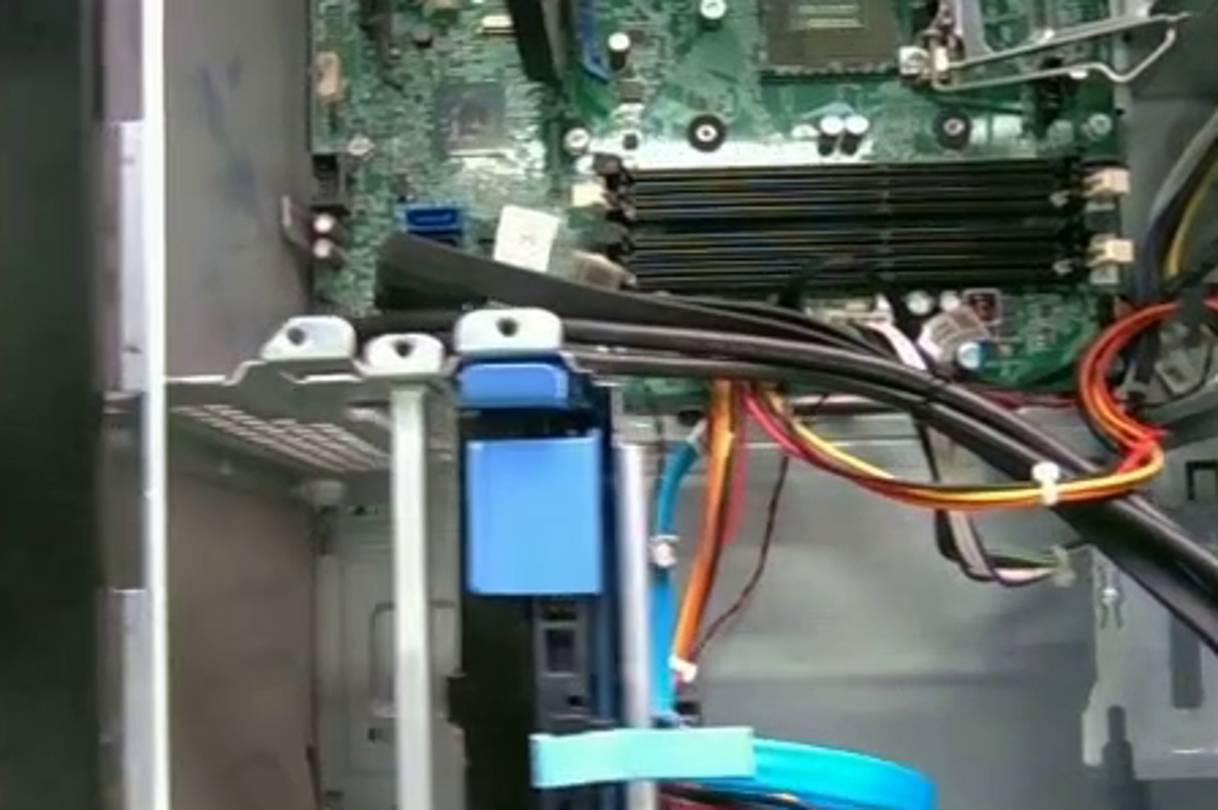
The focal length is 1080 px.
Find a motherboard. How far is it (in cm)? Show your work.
Position in the image: (838, 101)
Endpoints: (314, 138), (1118, 138)
Span in the image = 1118 - 314 = 804 px
True span ~ 24.4 cm
Distance from the camera = focal length * true span / span in the image = 1080 * 24.4 / 804 = 32.8 cm
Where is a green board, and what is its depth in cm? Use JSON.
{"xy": [433, 120], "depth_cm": 32.6}
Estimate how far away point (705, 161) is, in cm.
32.4
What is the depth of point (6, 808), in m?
0.163
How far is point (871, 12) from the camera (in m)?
0.323
